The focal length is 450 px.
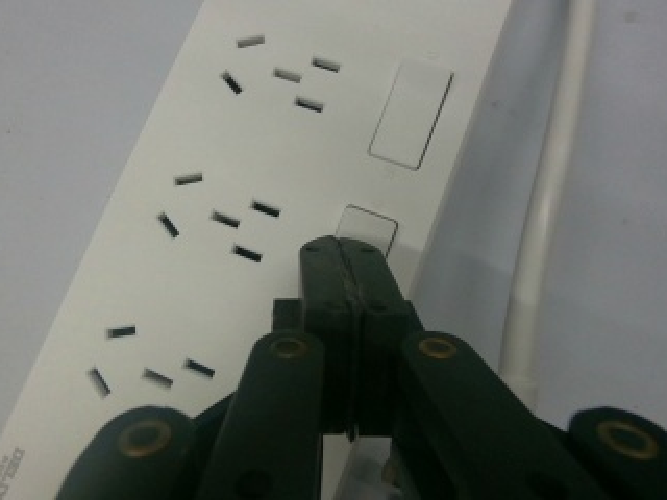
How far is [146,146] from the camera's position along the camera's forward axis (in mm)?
123

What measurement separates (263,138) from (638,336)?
0.381 ft

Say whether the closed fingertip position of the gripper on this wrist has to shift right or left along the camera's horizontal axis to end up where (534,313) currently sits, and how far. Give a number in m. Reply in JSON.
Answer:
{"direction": "right", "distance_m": 0.046}

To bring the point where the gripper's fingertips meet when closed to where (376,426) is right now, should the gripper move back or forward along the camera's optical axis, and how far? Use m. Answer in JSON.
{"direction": "back", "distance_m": 0.035}

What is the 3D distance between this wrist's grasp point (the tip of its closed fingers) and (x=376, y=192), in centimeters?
2.4

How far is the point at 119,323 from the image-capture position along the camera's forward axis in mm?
114

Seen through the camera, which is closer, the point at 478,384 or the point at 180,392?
the point at 478,384

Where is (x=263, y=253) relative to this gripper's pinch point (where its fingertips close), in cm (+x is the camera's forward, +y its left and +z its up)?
(0.3, 1.8, 0.6)

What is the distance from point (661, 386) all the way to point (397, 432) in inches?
3.67

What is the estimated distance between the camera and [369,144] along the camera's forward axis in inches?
4.72

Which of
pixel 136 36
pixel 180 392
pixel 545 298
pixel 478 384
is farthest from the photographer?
pixel 136 36

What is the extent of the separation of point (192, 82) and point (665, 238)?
14.2 centimetres

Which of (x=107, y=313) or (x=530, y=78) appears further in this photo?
(x=530, y=78)

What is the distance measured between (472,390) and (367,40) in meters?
0.100

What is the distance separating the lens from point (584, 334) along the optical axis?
0.431 ft

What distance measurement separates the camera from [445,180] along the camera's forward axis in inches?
4.59

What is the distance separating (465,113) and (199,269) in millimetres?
80

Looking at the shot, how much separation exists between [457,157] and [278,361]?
7.5 cm

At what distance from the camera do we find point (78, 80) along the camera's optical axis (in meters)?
0.158

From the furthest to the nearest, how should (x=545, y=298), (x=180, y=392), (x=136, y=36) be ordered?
(x=136, y=36) > (x=545, y=298) > (x=180, y=392)

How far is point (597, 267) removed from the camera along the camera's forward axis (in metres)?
0.135

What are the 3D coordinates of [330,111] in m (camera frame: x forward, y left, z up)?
(0.122, 0.001, 0.037)

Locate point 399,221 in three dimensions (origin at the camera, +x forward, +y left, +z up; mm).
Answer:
(115, -16, 7)

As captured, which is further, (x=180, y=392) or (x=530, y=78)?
(x=530, y=78)

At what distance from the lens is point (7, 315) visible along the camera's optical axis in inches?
5.58

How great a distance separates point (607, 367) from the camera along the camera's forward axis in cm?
12.9

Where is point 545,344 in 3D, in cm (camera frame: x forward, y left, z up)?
(13.1, -5.9, -2.7)
